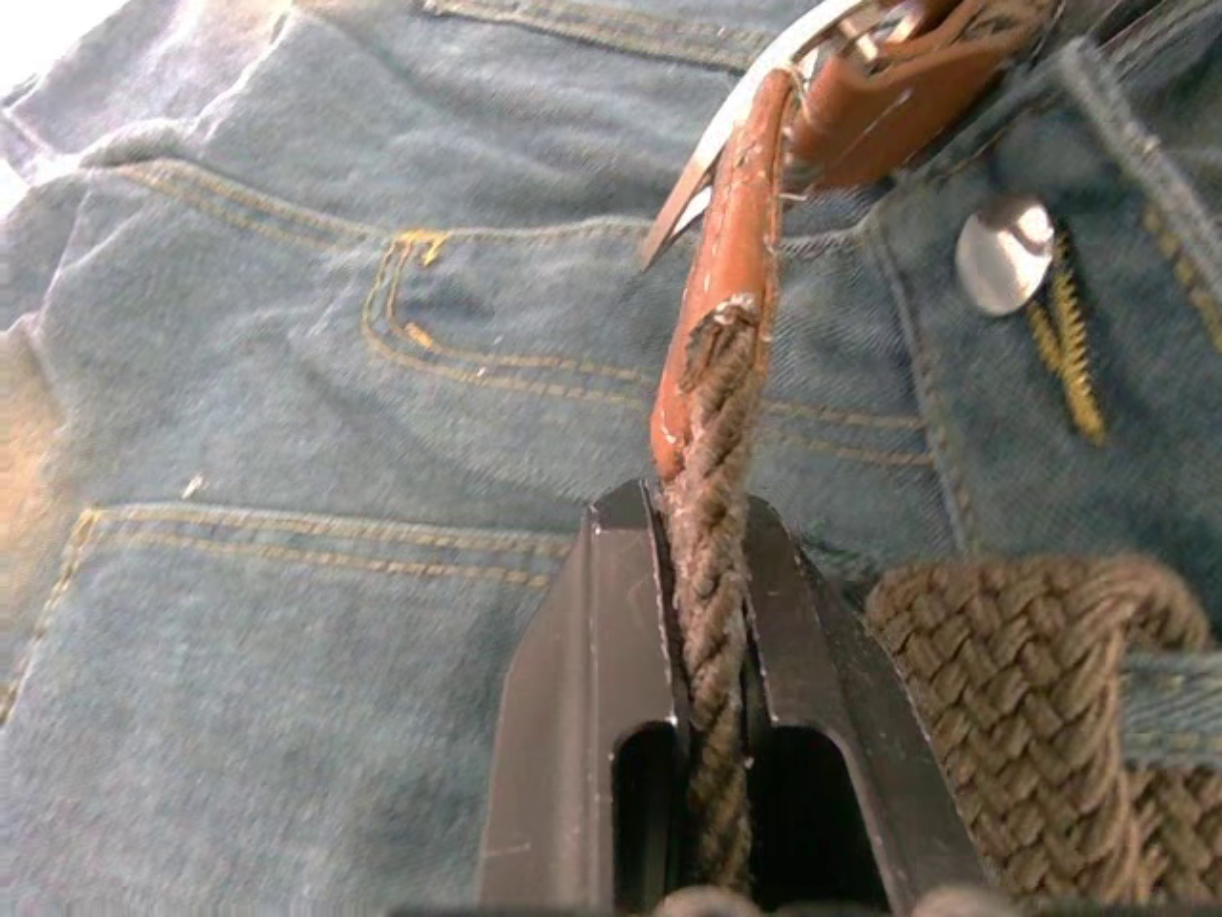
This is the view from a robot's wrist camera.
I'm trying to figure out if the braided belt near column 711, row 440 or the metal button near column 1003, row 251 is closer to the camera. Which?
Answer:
The braided belt.
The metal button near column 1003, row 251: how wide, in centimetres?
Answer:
1.4 centimetres.
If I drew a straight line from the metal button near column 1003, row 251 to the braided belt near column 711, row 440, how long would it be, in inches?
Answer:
2.9 inches.
